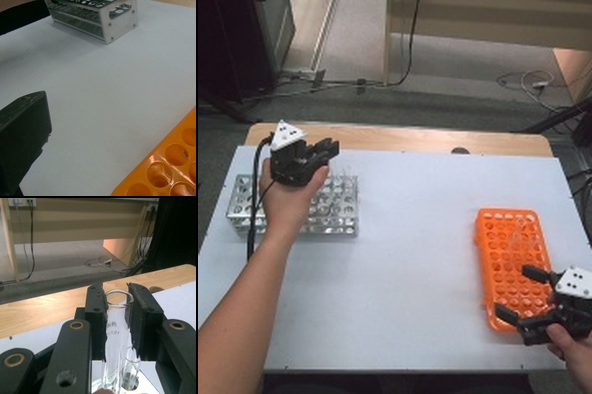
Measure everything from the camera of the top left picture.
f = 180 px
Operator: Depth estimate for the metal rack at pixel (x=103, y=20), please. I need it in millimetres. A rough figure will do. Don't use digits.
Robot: Three hundred forty-six millimetres
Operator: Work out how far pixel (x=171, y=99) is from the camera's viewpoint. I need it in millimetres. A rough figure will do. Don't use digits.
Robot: Two hundred thirty-seven millimetres
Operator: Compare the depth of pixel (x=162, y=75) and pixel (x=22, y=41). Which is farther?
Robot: Pixel (x=22, y=41)
